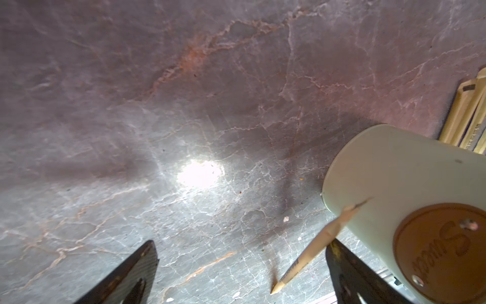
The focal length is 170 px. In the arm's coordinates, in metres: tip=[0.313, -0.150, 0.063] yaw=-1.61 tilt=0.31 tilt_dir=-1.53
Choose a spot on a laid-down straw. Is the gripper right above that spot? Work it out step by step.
Laid-down straw: at (323, 241)
Spot straight below the gripper: (222, 189)
Gap right in the image ≈ 0.045 m
Gap up in the image ≈ 0.002 m
Image right, in the arm's axes = (cos(yaw), sin(yaw)) = (cos(-1.61), sin(-1.61)) = (-0.039, -0.999)
Image up, in the arm's axes = (-sin(yaw), cos(yaw)) = (0.999, -0.039)
Move = gap right × image right + gap up × image up = 0.045 × (-0.039, -0.999) + 0.002 × (0.999, -0.039) = (0.000, -0.045) m
Goal = tip + move = (0.313, -0.150) + (0.000, -0.045) = (0.313, -0.195) m
Distance to move = √(0.000² + (-0.045)²) = 0.045 m
Lined up (within 0.02 m)? 0.045 ≥ 0.02, so no
